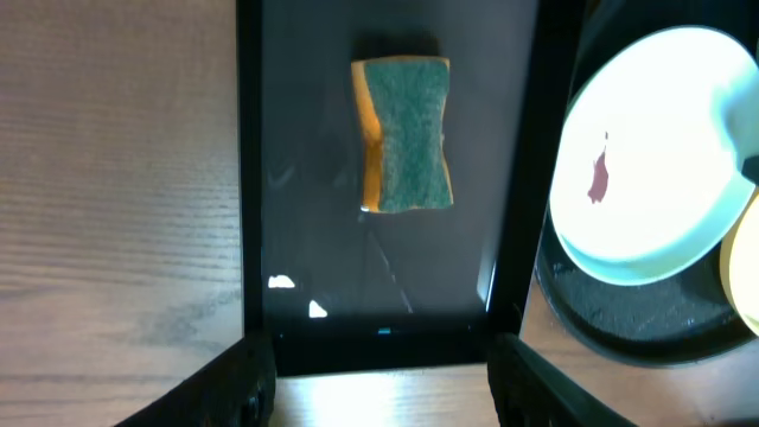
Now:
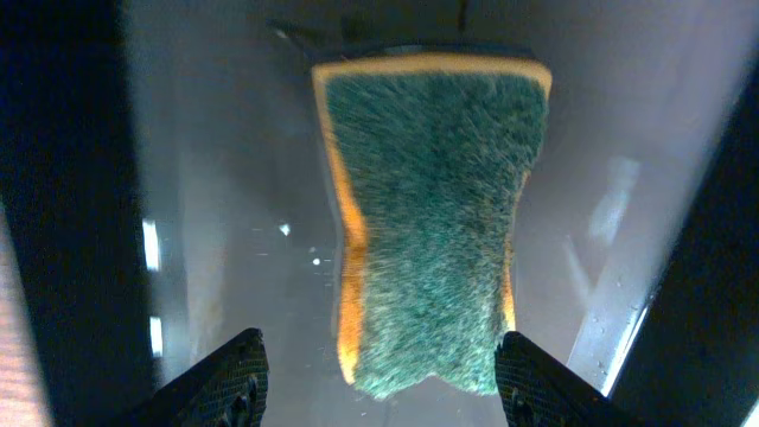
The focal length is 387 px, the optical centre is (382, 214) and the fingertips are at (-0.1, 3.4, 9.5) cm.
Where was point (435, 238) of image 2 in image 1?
[411, 131]
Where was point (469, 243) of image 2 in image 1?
[425, 131]
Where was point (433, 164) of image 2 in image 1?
[407, 99]
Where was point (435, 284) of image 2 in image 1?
[413, 152]
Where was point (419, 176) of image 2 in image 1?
[402, 104]
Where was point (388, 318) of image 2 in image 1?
[394, 168]
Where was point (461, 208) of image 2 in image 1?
[421, 116]
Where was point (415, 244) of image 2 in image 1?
[403, 134]
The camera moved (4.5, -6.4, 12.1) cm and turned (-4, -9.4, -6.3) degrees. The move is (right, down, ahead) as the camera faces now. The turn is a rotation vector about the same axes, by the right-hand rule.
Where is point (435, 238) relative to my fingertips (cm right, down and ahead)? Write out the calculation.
Match in image 1: (411, 131)
Lens distortion: small
Without the rotation = (411, 131) rotated by (4, 9.4, 6.3) degrees = (488, 107)
Shift in y = 107 - 238 = -131 px
Pixels from centre = 107 - 214 = -107 px
Depth = (focal length * move down - pixels from centre * move ahead) / shift = (387 * (-6.4) - (-107) * 12.1) / (-131) = (-2476.8 - (-1294.7)) / (-131) = -1182.1 / (-131) = 9.0 cm
Right of the camera = (x - centre x) * depth / focal length = (435 - 382) * 9.0 / 387 = 1.2 cm
Down from the camera = (y - centre y) * depth / focal length = (238 - 214) * 9.0 / 387 = 0.6 cm
Offset = (right, down, depth) - fingertips = (1.2, 0.6, 9.0) - (-0.1, 3.4, 9.5) = (1.3, -2.8, -0.5) cm
Between the fingers? no
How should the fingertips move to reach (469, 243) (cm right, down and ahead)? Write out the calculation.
Match in image 1: (425, 131)
Lens distortion: small
Without the rotation = (425, 131) rotated by (4, 9.4, 6.3) degrees = (503, 108)
Shift in y = 108 - 243 = -135 px
Pixels from centre = 108 - 214 = -106 px
Depth = (focal length * move down - pixels from centre * move ahead) / shift = (387 * (-6.4) - (-106) * 12.1) / (-135) = (-2476.8 - (-1282.6)) / (-135) = -1194.2 / (-135) = 8.8 cm
Right of the camera = (x - centre x) * depth / focal length = (469 - 382) * 8.8 / 387 = 2.0 cm
Down from the camera = (y - centre y) * depth / focal length = (243 - 214) * 8.8 / 387 = 0.7 cm
Offset = (right, down, depth) - fingertips = (2.0, 0.7, 8.8) - (-0.1, 3.4, 9.5) = (2.1, -2.7, -0.7) cm
Between the fingers? no
